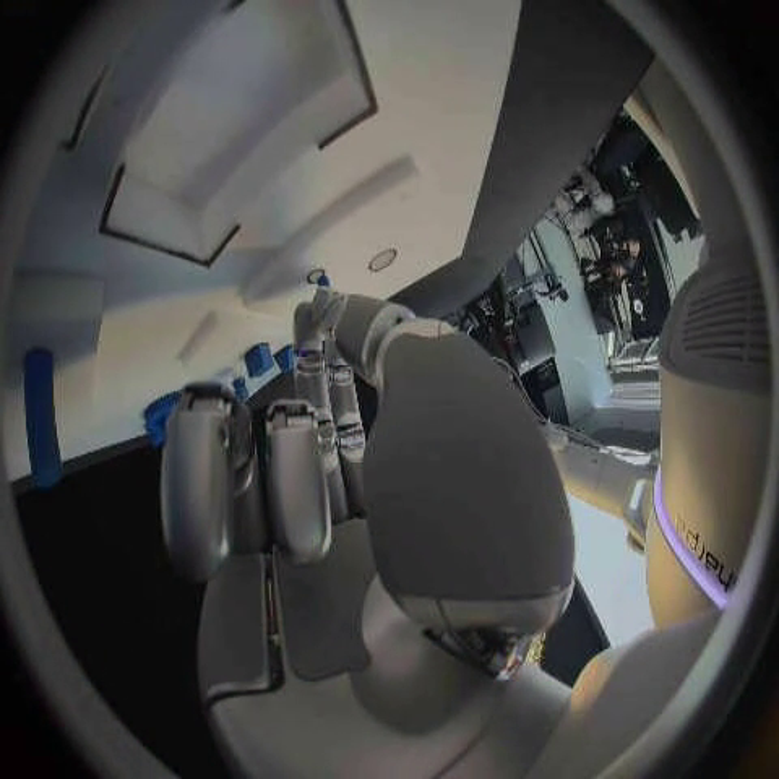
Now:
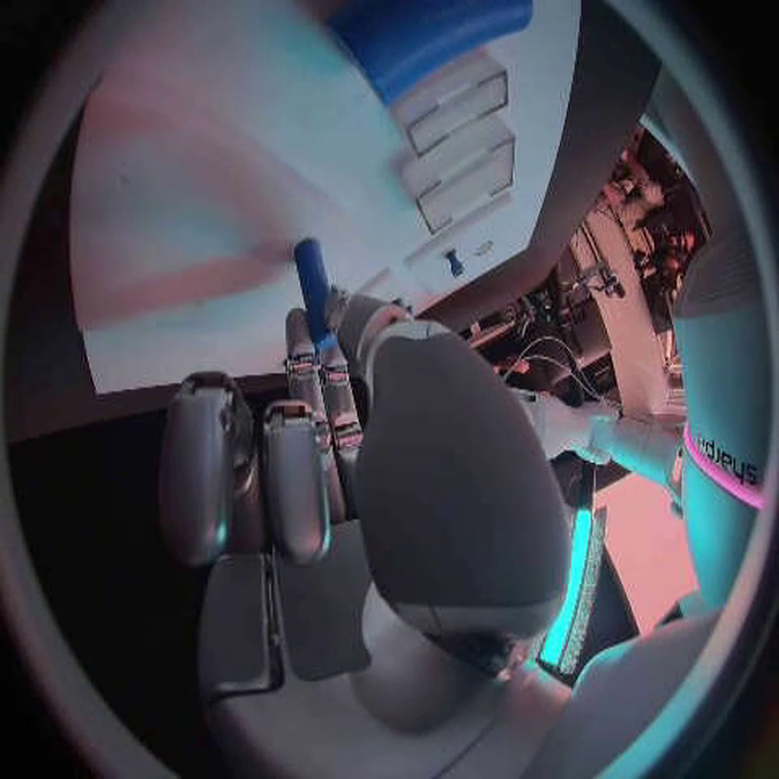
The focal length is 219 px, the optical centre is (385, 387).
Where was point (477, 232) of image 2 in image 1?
[358, 237]
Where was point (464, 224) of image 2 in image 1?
[322, 226]
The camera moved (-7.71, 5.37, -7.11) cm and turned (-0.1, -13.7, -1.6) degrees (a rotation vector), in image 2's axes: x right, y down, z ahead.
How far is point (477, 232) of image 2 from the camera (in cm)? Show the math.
In image 1: (358, 237)
Lens distortion: too large to triangulate
Depth ≈ 18.3 cm
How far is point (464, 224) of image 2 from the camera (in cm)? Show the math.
In image 1: (322, 226)
Lens distortion: too large to triangulate
Depth ≈ 16.8 cm
